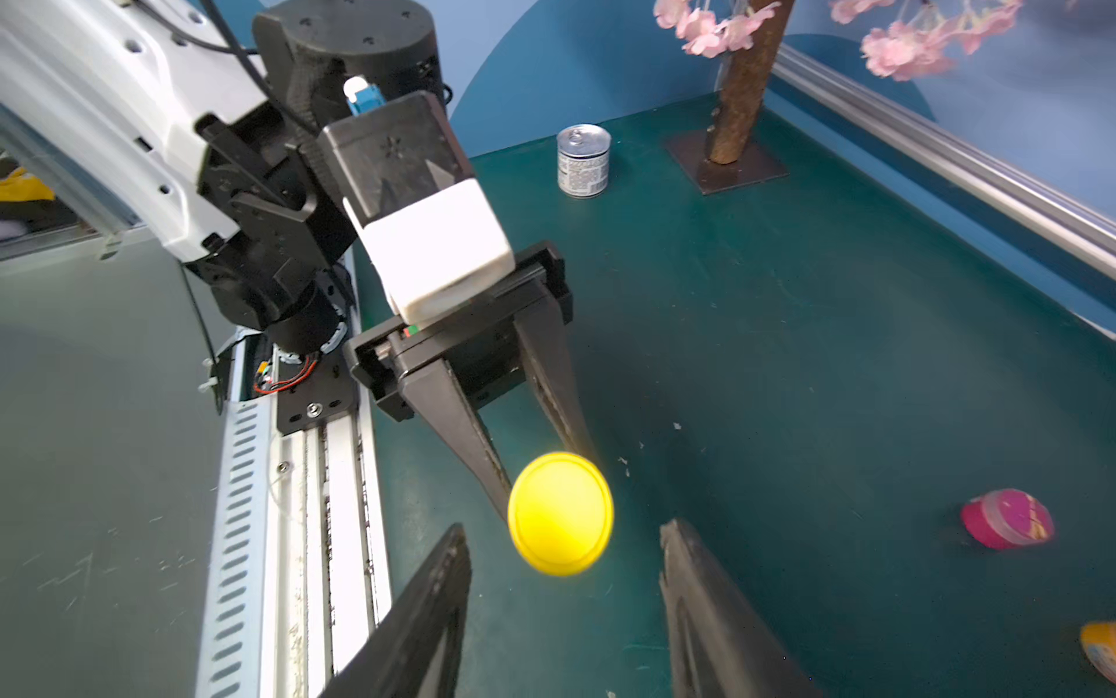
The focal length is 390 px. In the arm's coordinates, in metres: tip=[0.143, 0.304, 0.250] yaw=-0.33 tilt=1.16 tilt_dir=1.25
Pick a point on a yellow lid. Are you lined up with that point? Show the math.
Yellow lid: at (560, 507)
Going straight down, the gripper lands at: (562, 570)
Error right in the picture ≈ -0.001 m
Error up in the picture ≈ 0.015 m
Picture right, in the arm's axes = (cos(yaw), sin(yaw)) = (cos(-0.33), sin(-0.33)) = (0.946, -0.324)
Picture up, in the arm's axes = (-sin(yaw), cos(yaw)) = (0.324, 0.946)
Move = error right × picture right + error up × picture up = -0.001 × (0.946, -0.324) + 0.015 × (0.324, 0.946) = (0.004, 0.015) m
New position = tip + move = (0.143, 0.304) + (0.004, 0.015) = (0.147, 0.319) m
Length of the move = √(0.004² + 0.015²) = 0.016 m
Lined up (within 0.02 m)? 0.016 < 0.02, so yes
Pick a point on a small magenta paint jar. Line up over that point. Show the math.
Small magenta paint jar: at (1005, 517)
Going straight down, the gripper lands at: (562, 570)
Error right in the picture ≈ 0.321 m
Error up in the picture ≈ 0.066 m
Picture right, in the arm's axes = (cos(yaw), sin(yaw)) = (cos(-0.33), sin(-0.33)) = (0.946, -0.324)
Picture up, in the arm's axes = (-sin(yaw), cos(yaw)) = (0.324, 0.946)
Move = error right × picture right + error up × picture up = 0.321 × (0.946, -0.324) + 0.066 × (0.324, 0.946) = (0.325, -0.042) m
New position = tip + move = (0.143, 0.304) + (0.325, -0.042) = (0.468, 0.262) m
Length of the move = √(0.325² + (-0.042)²) = 0.328 m
Lined up to begin with (within 0.02 m)? 0.328 ≥ 0.02, so no
